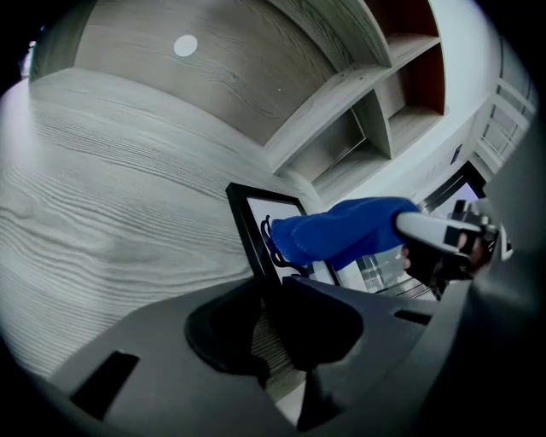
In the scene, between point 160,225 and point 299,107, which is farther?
point 299,107

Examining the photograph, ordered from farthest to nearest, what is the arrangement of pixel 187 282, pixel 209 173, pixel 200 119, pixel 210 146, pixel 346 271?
pixel 346 271, pixel 200 119, pixel 210 146, pixel 209 173, pixel 187 282

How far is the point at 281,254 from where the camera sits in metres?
0.14

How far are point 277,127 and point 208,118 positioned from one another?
174 mm

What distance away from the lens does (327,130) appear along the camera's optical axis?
327 mm

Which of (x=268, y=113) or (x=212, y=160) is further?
(x=268, y=113)

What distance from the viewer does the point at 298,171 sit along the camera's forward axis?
0.44 meters

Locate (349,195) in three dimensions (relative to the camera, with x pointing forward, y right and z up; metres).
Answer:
(0.392, 0.256, 0.071)

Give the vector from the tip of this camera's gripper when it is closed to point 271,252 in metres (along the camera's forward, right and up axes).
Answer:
(0.024, -0.009, 0.016)

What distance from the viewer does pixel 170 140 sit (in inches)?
4.72

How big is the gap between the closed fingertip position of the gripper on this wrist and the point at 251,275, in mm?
27

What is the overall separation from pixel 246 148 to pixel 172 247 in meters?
0.24

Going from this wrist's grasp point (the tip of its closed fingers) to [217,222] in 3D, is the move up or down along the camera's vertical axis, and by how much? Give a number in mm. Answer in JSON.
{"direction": "up", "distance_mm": 48}

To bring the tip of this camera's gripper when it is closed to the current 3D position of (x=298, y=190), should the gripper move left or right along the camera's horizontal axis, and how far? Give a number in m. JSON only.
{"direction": "right", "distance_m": 0.057}

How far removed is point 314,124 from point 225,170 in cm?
19.2

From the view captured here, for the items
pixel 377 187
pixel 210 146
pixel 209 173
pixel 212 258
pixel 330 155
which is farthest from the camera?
pixel 330 155

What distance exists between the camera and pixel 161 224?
3.05 inches

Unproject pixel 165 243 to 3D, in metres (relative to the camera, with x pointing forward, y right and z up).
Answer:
(0.074, -0.075, -0.019)

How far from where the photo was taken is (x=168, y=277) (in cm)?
6.4

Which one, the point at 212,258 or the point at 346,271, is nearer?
the point at 212,258

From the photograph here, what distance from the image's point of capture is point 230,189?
13.7 centimetres

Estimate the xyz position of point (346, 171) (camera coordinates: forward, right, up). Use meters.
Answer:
(0.401, 0.257, 0.157)

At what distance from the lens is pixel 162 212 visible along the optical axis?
8.2cm

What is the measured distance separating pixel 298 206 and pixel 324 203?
0.25m

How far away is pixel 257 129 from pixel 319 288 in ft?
1.19

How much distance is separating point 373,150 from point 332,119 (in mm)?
275

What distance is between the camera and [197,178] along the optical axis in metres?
0.12
